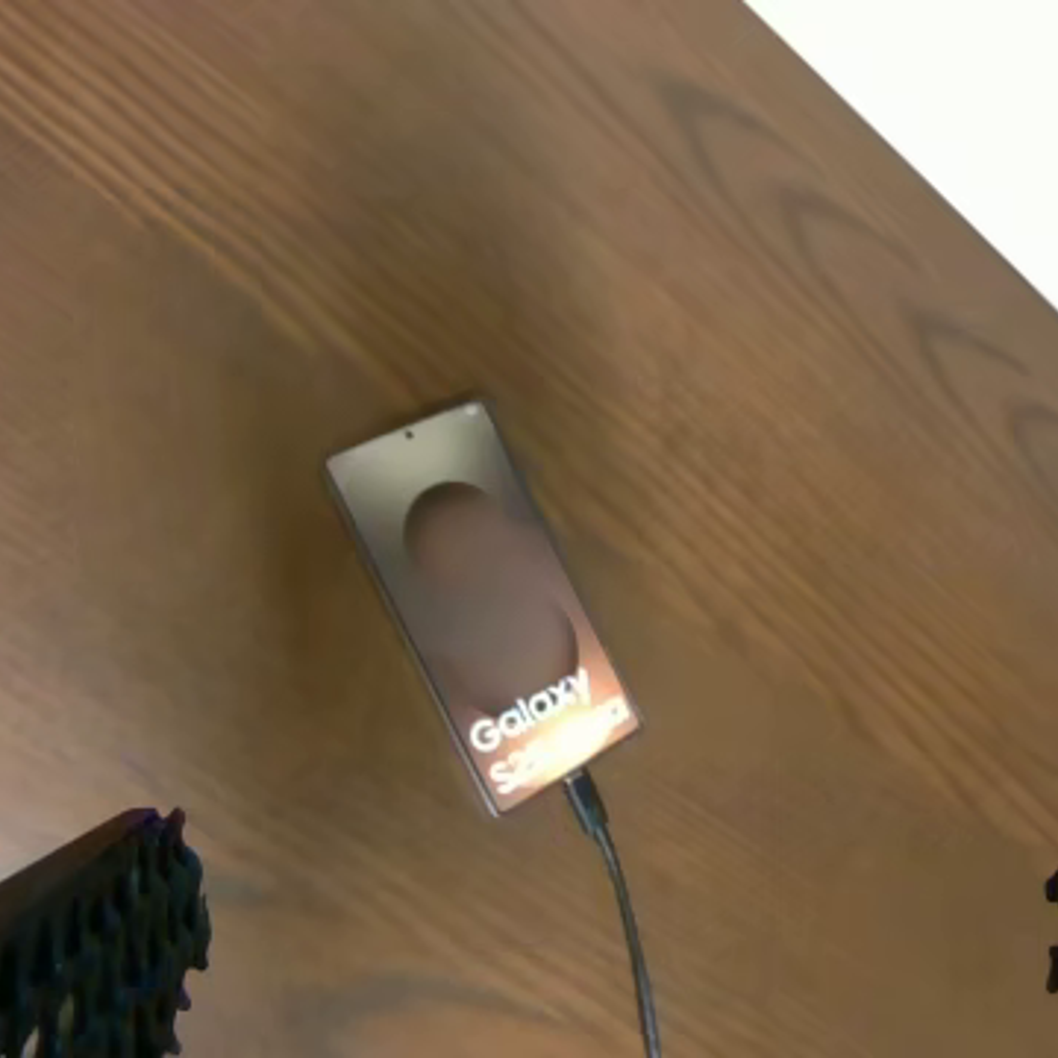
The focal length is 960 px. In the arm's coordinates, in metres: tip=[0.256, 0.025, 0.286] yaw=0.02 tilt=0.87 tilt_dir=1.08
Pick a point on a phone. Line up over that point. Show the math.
Phone: at (483, 606)
Going straight down, the gripper lands at: (224, 816)
Error right in the picture ≈ 0.090 m
Error up in the picture ≈ 0.084 m
Picture right, in the arm's axes = (cos(yaw), sin(yaw)) = (cos(0.02), sin(0.02)) = (1.000, 0.020)
Picture up, in the arm's axes = (-sin(yaw), cos(yaw)) = (-0.020, 1.000)
Move = error right * picture right + error up * picture up = 0.090 * (1.000, 0.020) + 0.084 * (-0.020, 1.000) = (0.088, 0.086) m
New position = tip + move = (0.256, 0.025) + (0.088, 0.086) = (0.344, 0.111) m
Length of the move = sqrt(0.088^2 + 0.086^2) = 0.123 m
Lined up before the move (within 0.02 m)? 0.123 >= 0.02, so no
